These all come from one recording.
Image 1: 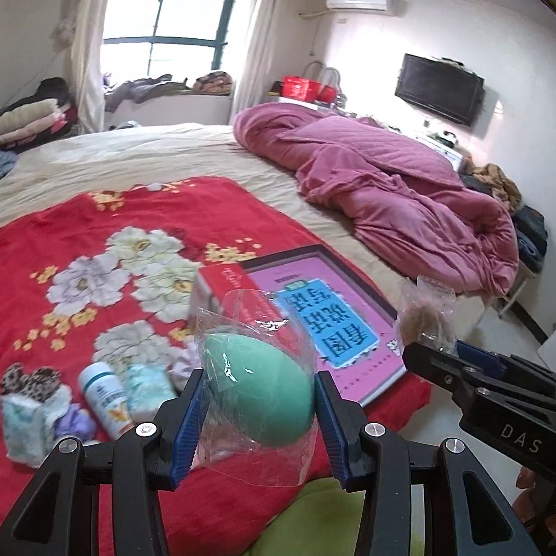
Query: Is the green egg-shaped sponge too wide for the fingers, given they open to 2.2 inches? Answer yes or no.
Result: no
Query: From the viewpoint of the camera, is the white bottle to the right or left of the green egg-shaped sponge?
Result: left
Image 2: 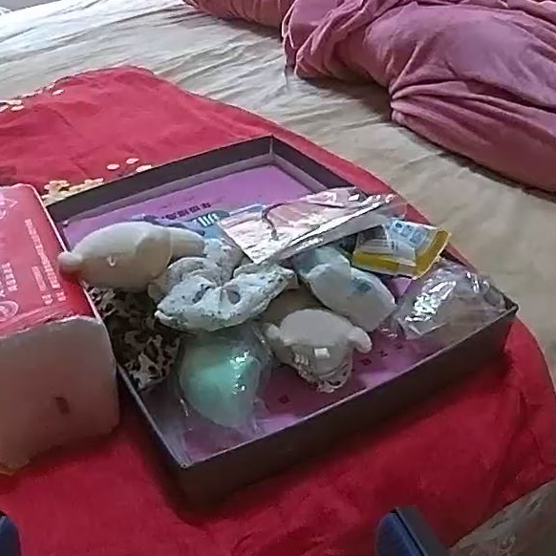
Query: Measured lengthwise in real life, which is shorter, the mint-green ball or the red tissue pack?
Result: the mint-green ball
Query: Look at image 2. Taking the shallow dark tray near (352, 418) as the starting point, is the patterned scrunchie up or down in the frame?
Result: up
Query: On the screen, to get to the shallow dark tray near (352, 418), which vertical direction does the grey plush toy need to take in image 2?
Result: down
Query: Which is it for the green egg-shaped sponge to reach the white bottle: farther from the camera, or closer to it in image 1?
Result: farther
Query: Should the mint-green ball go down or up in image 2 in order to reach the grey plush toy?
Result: up
